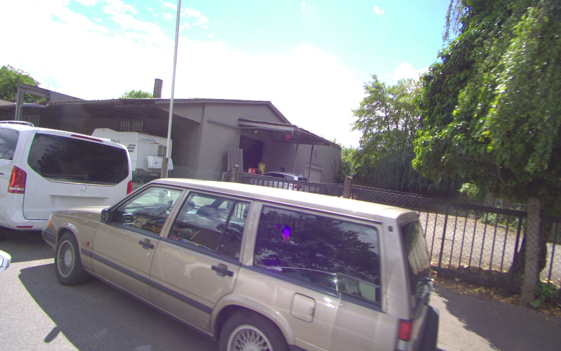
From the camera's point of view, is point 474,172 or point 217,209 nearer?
point 217,209

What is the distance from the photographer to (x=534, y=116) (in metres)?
3.34

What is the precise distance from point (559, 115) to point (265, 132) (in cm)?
2010

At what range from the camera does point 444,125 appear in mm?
4941

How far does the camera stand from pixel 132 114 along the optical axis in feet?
69.4

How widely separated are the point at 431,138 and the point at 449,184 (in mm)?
23897

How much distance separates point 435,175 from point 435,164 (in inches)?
37.5

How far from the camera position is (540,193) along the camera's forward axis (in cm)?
486

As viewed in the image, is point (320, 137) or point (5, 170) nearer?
point (5, 170)

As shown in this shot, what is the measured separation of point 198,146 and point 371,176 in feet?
72.7

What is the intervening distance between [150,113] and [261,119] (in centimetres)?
783

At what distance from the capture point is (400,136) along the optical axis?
100 ft

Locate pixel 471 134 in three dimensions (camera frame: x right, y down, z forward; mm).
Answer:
(2762, -690, 4191)

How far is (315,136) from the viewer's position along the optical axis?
64.4 feet

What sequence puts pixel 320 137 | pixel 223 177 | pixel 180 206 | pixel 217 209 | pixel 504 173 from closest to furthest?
pixel 180 206 → pixel 217 209 → pixel 504 173 → pixel 223 177 → pixel 320 137

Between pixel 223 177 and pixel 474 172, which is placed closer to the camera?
pixel 474 172

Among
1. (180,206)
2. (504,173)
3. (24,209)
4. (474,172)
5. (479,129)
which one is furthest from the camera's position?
(504,173)

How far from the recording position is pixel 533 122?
9.82 feet

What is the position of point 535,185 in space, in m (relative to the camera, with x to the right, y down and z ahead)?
(4.37, 0.03, 4.97)

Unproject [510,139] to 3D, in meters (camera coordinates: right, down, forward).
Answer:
(2.91, -0.53, 3.66)

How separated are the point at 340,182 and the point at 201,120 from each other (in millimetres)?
23038

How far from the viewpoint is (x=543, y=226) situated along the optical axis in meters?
4.77

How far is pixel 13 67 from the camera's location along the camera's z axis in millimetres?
53365
